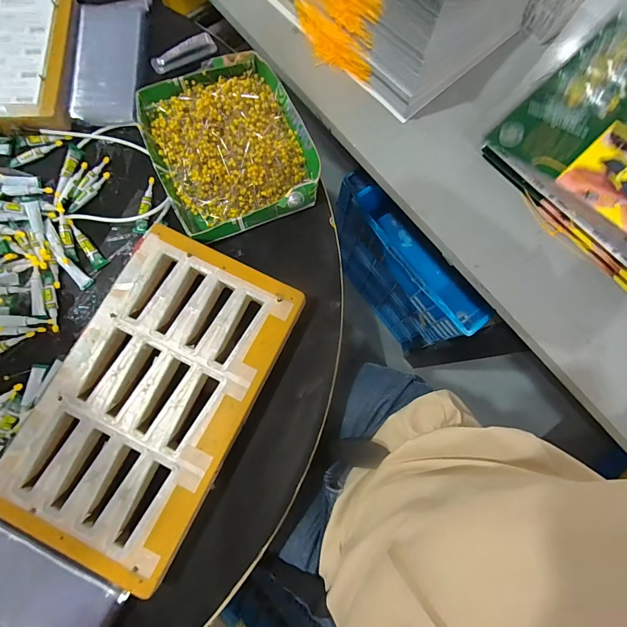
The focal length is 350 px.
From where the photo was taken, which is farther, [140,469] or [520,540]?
[140,469]

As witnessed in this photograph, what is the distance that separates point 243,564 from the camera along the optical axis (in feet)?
1.387

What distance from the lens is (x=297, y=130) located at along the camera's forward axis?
51.1cm

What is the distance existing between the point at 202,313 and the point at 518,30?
2.263ft

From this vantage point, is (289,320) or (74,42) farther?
(74,42)

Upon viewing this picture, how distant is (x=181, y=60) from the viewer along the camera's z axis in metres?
0.564

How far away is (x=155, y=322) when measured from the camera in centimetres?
42.8

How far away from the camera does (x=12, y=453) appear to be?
38.9cm

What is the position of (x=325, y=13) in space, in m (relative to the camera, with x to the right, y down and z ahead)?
(0.018, -0.450, 0.520)

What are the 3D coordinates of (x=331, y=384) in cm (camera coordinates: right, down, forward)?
(2.4, 9.6, 46.4)

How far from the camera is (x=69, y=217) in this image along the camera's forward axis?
19.24 inches

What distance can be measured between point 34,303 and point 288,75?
0.514 m

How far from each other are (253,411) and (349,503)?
0.520 feet

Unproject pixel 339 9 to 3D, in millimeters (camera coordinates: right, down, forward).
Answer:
(38, -433, 495)

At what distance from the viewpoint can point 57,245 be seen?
0.478m

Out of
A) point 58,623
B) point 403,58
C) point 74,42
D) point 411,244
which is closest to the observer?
point 58,623

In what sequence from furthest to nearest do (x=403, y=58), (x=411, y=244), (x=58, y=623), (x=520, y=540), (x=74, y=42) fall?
(x=411, y=244), (x=74, y=42), (x=403, y=58), (x=58, y=623), (x=520, y=540)

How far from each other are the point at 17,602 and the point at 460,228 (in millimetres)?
700

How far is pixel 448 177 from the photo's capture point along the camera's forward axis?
54.2 cm

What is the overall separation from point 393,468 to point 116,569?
31.6 centimetres

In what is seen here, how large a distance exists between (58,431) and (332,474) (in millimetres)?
350

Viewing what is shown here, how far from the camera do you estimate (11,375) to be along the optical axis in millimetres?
450

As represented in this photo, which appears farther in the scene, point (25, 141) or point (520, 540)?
point (25, 141)
